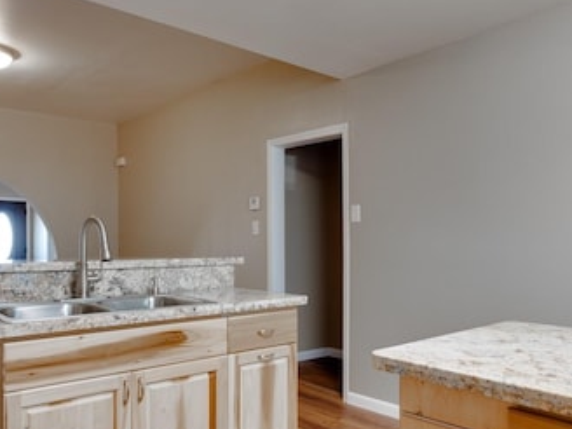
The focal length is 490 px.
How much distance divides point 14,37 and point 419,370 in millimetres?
3510

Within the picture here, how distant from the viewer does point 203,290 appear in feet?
8.46

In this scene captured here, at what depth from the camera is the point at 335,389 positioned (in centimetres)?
374

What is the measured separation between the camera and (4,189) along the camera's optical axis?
516 cm

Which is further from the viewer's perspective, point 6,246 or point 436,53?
point 6,246

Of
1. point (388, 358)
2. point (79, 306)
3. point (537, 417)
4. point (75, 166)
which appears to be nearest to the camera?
point (537, 417)

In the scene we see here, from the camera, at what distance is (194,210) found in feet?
15.7

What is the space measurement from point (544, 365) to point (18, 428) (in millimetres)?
1506

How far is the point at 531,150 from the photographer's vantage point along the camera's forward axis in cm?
253

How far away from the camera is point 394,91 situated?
10.4 ft

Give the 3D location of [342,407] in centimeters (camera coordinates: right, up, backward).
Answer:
(39, -134, -333)

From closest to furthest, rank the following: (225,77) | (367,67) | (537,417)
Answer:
(537,417)
(367,67)
(225,77)

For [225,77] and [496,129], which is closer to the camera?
[496,129]

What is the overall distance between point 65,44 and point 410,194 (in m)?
2.61

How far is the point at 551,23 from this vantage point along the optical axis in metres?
2.49

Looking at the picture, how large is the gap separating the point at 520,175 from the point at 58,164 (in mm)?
4883

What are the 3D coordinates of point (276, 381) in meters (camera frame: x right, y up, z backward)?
(-0.04, -0.75, -2.16)

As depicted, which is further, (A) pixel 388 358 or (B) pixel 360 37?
(B) pixel 360 37

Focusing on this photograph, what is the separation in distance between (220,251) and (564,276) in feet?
9.35

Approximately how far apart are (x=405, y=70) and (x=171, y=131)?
280 centimetres

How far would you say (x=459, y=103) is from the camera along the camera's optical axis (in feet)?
9.29

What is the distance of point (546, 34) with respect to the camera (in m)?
2.50

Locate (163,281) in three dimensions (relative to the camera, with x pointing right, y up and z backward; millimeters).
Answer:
(-624, -345, -2459)
